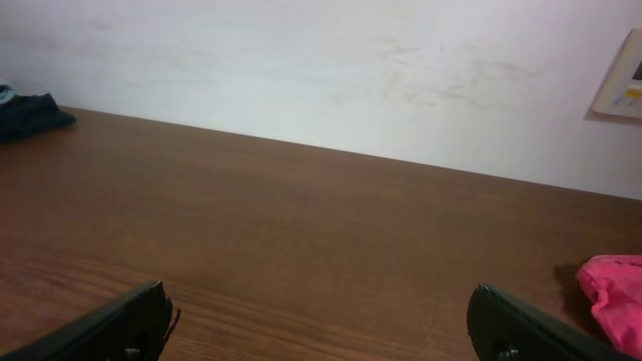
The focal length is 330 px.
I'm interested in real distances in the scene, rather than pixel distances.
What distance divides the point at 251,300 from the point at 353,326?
0.097 meters

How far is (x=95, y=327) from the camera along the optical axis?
0.065m

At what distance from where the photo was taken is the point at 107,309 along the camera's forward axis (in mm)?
72

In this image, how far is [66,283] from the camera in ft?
0.982

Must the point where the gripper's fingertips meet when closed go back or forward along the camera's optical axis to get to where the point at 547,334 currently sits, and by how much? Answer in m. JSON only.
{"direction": "back", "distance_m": 0.030}

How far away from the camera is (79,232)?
14.24 inches

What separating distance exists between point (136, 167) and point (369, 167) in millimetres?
377

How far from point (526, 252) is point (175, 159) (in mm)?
527

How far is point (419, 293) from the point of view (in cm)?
33.1

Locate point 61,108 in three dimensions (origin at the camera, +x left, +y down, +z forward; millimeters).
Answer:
(548, -151, 688)

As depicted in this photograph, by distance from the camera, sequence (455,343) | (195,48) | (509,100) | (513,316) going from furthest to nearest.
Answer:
1. (195,48)
2. (509,100)
3. (455,343)
4. (513,316)

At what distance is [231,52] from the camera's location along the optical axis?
58.2 cm

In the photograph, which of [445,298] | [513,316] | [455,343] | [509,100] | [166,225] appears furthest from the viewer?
[509,100]

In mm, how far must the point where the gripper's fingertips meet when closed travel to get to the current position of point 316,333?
210

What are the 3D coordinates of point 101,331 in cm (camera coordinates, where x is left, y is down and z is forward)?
(4.5, 3.1, 6.7)

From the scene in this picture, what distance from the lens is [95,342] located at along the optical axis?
65 mm

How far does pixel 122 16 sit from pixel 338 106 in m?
0.427

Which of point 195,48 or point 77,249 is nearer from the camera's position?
point 77,249

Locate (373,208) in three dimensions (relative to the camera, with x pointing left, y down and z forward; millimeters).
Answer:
(-79, 41, 464)

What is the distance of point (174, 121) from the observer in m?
0.669

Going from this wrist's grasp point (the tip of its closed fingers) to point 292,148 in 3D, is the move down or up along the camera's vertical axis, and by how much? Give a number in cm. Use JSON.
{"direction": "up", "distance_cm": 9.2}

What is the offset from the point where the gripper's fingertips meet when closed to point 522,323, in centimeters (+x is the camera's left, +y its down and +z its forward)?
(-4.6, -0.3, -2.3)

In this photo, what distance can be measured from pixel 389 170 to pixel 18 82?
2.635ft

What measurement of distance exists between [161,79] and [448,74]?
530mm

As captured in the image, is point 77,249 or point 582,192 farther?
point 582,192

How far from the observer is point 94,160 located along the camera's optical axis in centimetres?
50.3

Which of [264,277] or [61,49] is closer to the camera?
[264,277]
